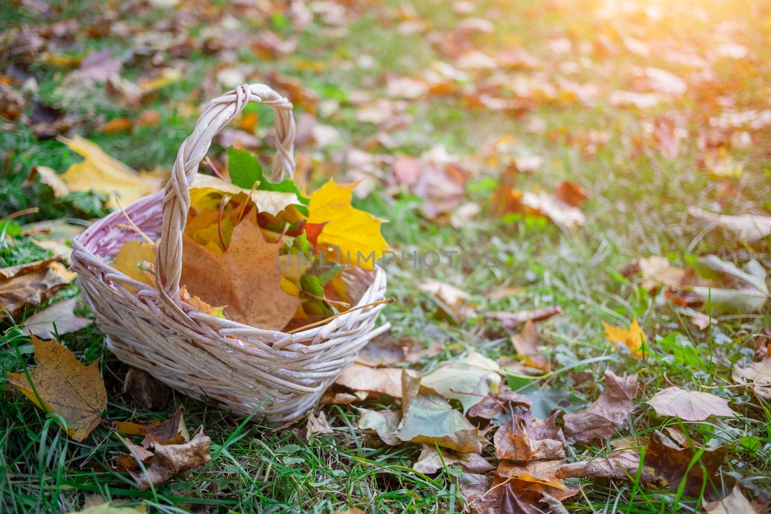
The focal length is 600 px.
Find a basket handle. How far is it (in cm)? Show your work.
Position in the image: (192, 161)
Edges: (156, 284), (267, 87)
Size in the image = √((267 − 156)² + (284 − 87)²) = 226 px
Actual size ≈ 21.2 cm
Depth = focal length × actual size / size in the image = 600 × 21.2 / 226 = 56.3 cm
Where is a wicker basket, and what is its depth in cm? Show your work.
Position in the image: (206, 336)
Edges: (146, 197), (300, 415)
Size in the image = √((300 − 146)² + (415 − 197)²) = 267 px
Actual size ≈ 27.0 cm
Depth = focal length × actual size / size in the image = 600 × 27.0 / 267 = 60.7 cm
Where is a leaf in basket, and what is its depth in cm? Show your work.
Position in the image: (241, 279)
Edges: (183, 240), (293, 314)
Size in the image = √((293 − 183)² + (314 − 240)²) = 133 px
Actual size ≈ 14.8 cm
Depth = focal length × actual size / size in the image = 600 × 14.8 / 133 = 66.8 cm
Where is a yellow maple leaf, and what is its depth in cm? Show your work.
Position in the image: (64, 387)
Edges: (32, 336), (99, 423)
Size in the image = √((99 − 32)² + (423 − 336)²) = 110 px
Actual size ≈ 11.3 cm
Depth = focal length × actual size / size in the image = 600 × 11.3 / 110 = 61.6 cm
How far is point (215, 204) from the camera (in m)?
0.743
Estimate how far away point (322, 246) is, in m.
0.754
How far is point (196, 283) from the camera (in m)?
0.679
